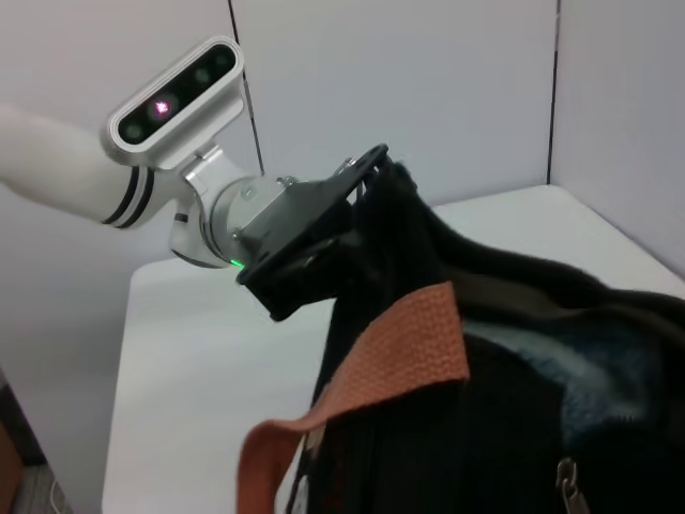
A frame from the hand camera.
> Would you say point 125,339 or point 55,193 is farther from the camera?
Point 125,339 is the more distant one.
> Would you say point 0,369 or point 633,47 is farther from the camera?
Point 0,369 is the more distant one.
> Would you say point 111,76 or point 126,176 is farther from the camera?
Point 111,76 is the more distant one.
